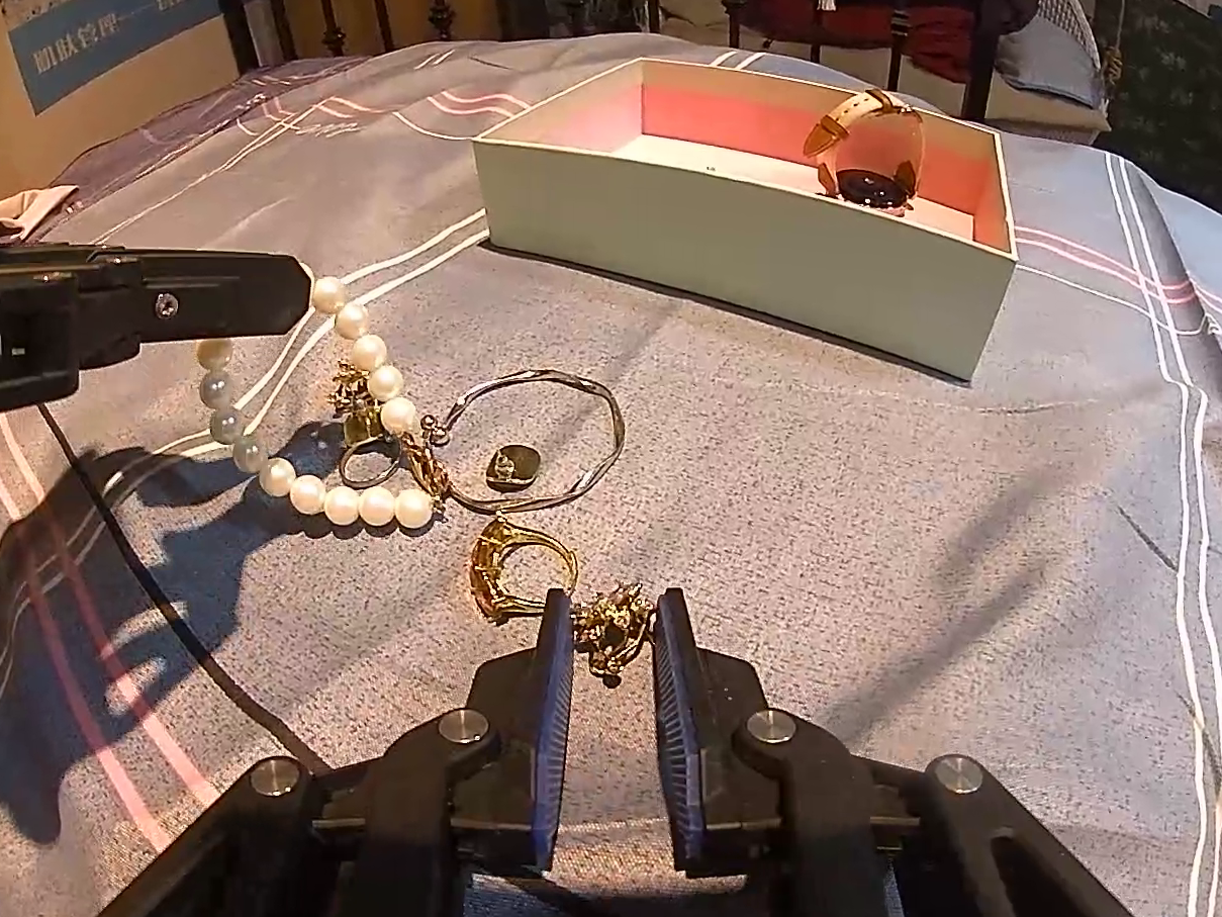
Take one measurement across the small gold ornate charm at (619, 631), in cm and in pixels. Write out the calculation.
Real size ~ 1.5 cm
Edge pixels: (599, 595), (634, 658)
Size in pixels = sqrt((634 - 599)**2 + (658 - 595)**2) = 72 px
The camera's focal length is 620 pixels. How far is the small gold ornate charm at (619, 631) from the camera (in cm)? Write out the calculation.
Distance = focal length * real size / size in pixels = 620 * 1.5 / 72 = 12.9 cm
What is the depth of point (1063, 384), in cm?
17.3
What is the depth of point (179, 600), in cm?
12.4
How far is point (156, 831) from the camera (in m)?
0.082
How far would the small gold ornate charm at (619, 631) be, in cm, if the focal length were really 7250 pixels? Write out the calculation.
Distance = focal length * real size / size in pixels = 7250 * 1.5 / 72 = 151.0 cm
